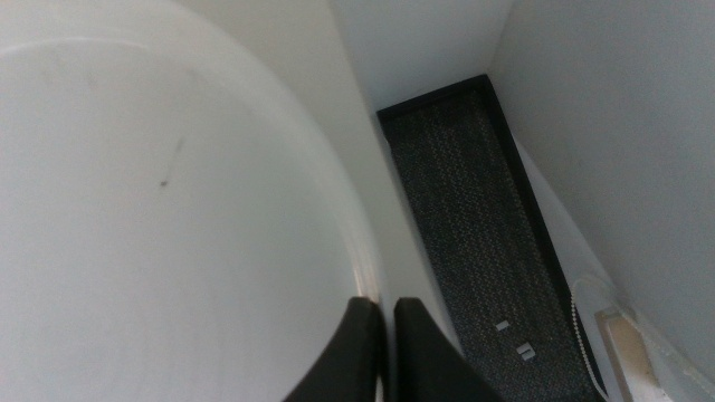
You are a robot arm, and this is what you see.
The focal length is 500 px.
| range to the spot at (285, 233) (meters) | 0.145 |
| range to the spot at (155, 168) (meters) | 0.151 |
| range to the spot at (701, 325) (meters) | 0.404 |
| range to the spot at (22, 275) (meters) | 0.155 |
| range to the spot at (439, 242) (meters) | 0.903 |
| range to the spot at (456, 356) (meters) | 0.089 |
